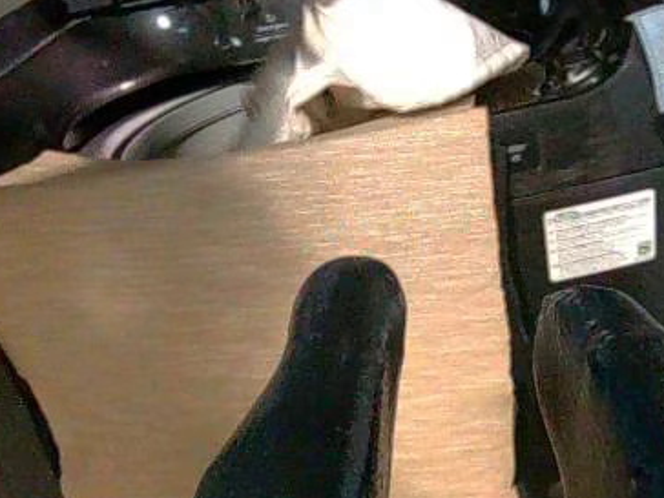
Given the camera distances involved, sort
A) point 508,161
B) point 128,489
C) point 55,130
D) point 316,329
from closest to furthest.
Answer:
1. point 316,329
2. point 508,161
3. point 128,489
4. point 55,130

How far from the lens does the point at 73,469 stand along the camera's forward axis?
54.2cm

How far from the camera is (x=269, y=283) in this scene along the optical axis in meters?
0.445

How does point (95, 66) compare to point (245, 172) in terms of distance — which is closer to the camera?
point (245, 172)

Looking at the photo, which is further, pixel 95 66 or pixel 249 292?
pixel 95 66

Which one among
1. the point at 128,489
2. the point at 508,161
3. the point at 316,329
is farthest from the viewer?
the point at 128,489

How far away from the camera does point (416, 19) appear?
459 mm

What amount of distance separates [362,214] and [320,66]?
0.112 metres

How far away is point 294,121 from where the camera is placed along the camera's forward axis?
0.465m

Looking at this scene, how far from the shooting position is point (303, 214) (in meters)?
0.427

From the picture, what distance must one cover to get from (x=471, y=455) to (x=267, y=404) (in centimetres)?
43.1

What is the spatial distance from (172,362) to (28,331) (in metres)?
0.096

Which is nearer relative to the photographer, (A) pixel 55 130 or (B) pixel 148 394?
(B) pixel 148 394

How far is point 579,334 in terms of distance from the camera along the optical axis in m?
0.085

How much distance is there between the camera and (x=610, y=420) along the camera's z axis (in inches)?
2.77

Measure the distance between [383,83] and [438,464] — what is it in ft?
0.808

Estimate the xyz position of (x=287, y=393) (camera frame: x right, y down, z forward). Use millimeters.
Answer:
(-4, 14, 72)

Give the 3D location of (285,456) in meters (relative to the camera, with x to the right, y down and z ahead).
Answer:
(-0.004, 0.018, 0.064)

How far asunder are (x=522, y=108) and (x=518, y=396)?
18.1 cm

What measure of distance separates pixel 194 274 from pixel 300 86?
13.3cm

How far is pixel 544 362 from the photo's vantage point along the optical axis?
0.100 metres

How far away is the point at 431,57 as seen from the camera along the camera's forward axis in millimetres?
447

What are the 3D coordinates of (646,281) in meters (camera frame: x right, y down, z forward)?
(0.185, 0.019, 0.420)
